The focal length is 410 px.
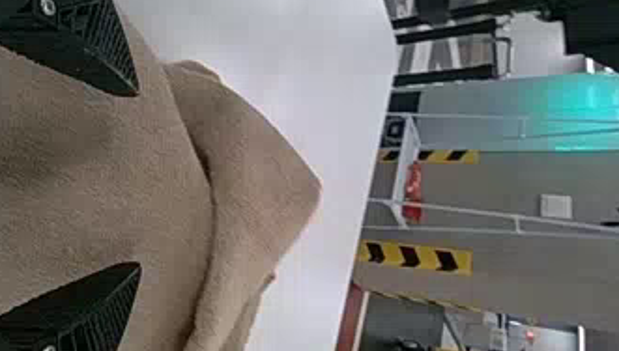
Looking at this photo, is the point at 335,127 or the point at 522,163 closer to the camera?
the point at 335,127

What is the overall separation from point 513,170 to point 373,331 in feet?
5.901

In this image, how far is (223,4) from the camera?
1.205 feet

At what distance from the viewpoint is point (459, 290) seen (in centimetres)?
236.1

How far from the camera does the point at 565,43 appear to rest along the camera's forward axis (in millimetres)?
1816

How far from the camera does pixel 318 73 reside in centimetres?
53.4

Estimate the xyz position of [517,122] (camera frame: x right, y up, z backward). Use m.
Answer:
(1.166, 0.301, -2.331)

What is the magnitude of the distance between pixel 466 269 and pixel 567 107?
1.081 meters

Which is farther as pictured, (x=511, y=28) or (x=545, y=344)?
(x=545, y=344)

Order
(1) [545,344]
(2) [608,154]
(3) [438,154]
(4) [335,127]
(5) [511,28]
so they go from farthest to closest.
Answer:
(1) [545,344] → (5) [511,28] → (3) [438,154] → (2) [608,154] → (4) [335,127]

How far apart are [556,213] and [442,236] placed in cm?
53.6

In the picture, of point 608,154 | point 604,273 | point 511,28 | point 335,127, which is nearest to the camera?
point 335,127

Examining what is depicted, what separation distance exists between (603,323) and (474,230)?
0.966 meters

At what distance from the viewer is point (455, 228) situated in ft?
6.703

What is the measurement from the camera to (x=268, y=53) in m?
0.431

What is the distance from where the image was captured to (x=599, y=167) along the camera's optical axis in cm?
205.6

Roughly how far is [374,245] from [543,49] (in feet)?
25.802

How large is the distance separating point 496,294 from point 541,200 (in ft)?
1.890

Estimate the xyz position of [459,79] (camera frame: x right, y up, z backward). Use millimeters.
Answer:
(755, 489, -2088)

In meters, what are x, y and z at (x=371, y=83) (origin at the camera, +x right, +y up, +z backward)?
(0.104, 0.158, -0.698)

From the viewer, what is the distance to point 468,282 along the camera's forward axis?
2.219m

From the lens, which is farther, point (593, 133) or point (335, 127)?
point (593, 133)

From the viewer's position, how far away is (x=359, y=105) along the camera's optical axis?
656 millimetres
